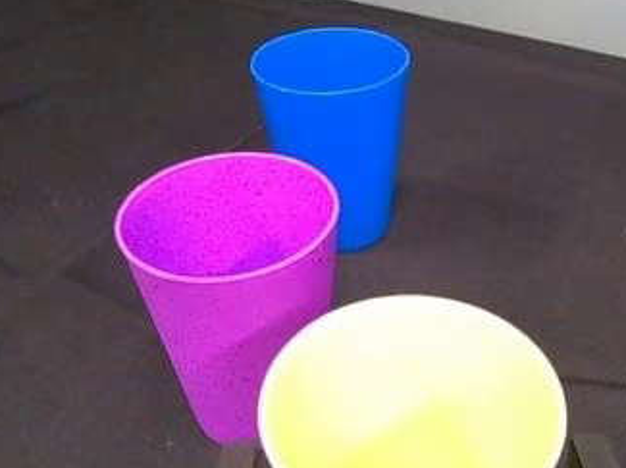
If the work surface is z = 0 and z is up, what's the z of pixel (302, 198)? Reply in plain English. Pixel (302, 198) is 2.8 inches above the work surface.
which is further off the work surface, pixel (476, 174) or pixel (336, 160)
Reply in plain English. Of pixel (476, 174) and pixel (336, 160), pixel (336, 160) is higher.
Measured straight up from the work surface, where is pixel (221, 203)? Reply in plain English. Pixel (221, 203) is 2.6 inches above the work surface.
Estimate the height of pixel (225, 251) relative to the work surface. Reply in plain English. Pixel (225, 251) is 1.9 inches above the work surface.
